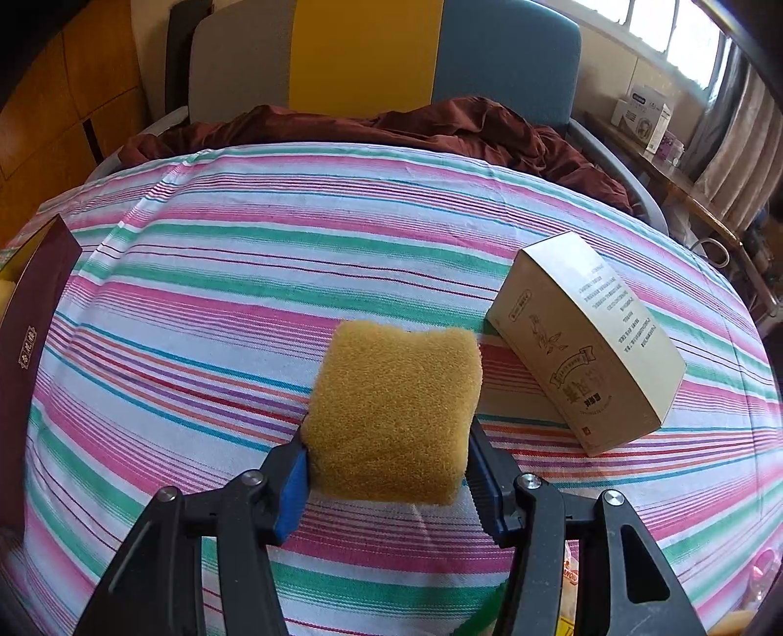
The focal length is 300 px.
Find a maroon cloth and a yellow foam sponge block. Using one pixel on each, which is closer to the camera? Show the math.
Maroon cloth: pixel (469, 126), depth ≈ 33.9 cm
Yellow foam sponge block: pixel (395, 396), depth ≈ 9.4 cm
Comparison: 9.4 < 33.9
Closer: yellow foam sponge block
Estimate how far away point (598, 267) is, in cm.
11.6
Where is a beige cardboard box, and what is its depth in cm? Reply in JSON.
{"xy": [591, 343], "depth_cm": 10.0}
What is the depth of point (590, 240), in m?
0.21
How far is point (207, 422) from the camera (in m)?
0.11
